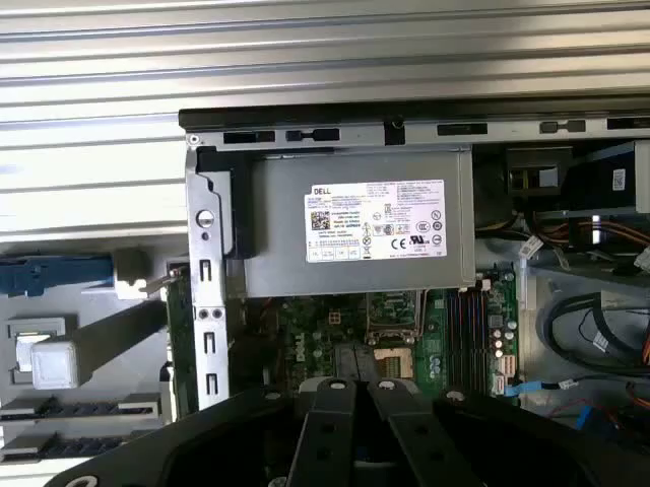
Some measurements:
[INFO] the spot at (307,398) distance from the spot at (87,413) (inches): 13.5
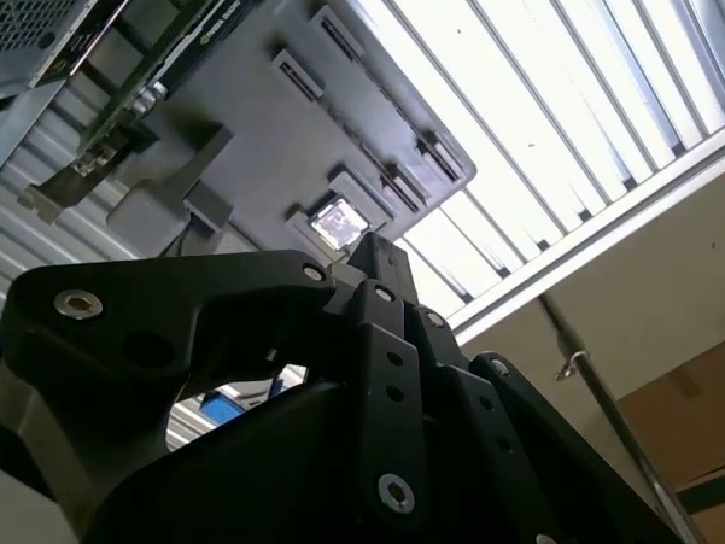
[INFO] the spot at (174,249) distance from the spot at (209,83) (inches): 4.5
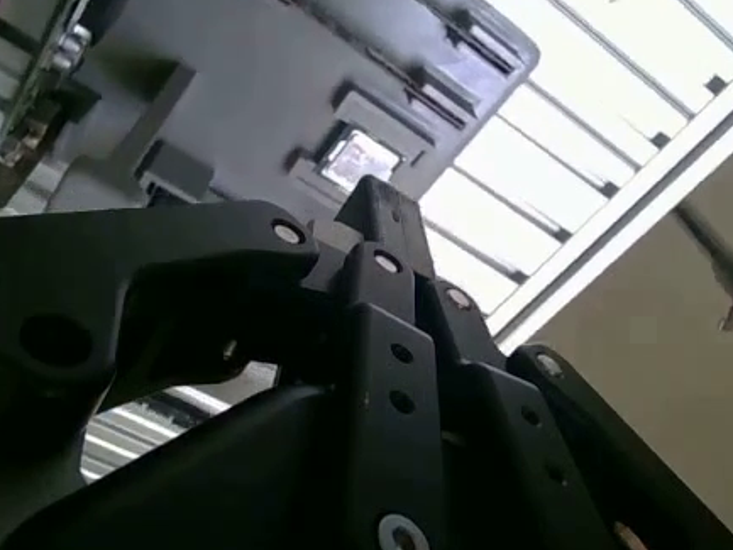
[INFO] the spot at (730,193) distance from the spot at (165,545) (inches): 53.8
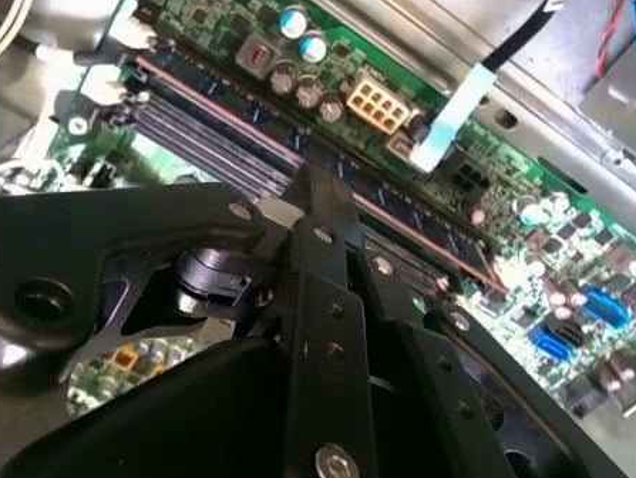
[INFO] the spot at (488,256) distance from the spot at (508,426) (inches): 4.3
